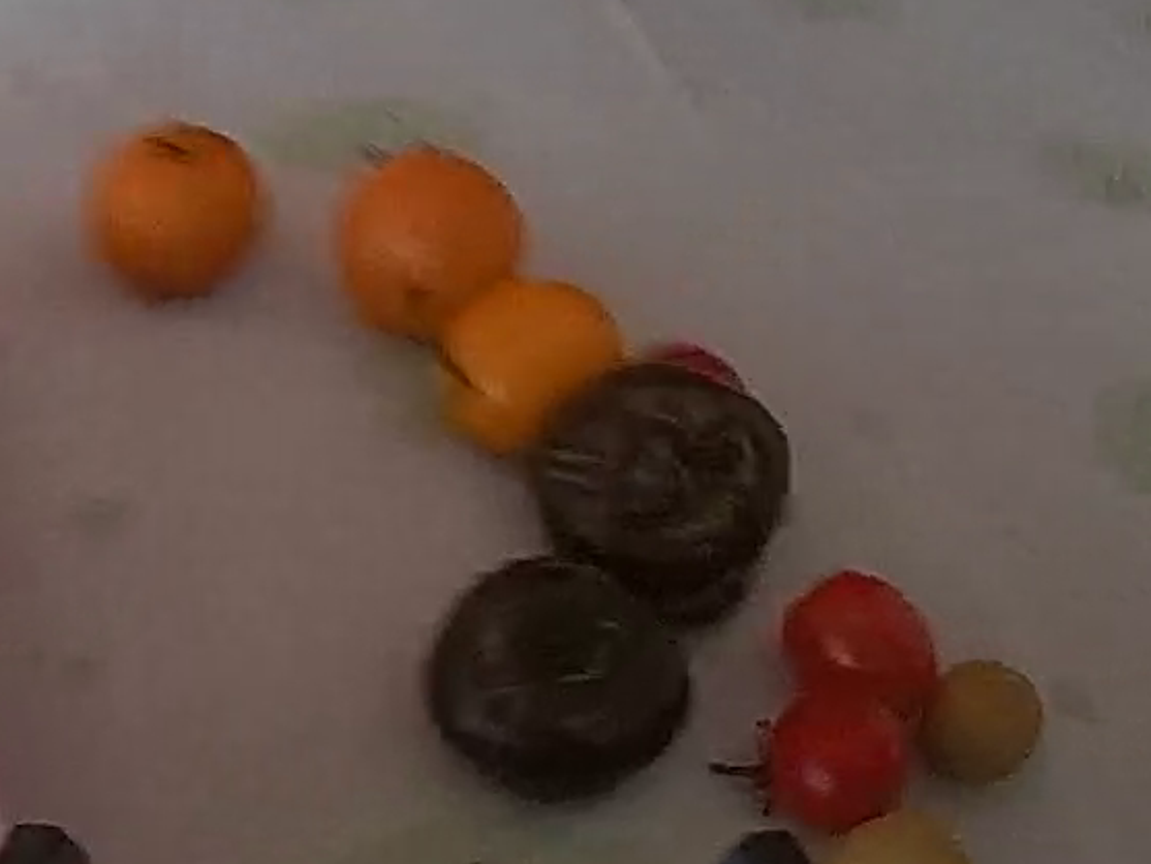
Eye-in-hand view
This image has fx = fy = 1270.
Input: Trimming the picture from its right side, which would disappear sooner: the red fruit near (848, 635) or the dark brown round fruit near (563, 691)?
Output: the red fruit
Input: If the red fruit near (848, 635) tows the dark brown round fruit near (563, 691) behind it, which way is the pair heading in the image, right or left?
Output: right
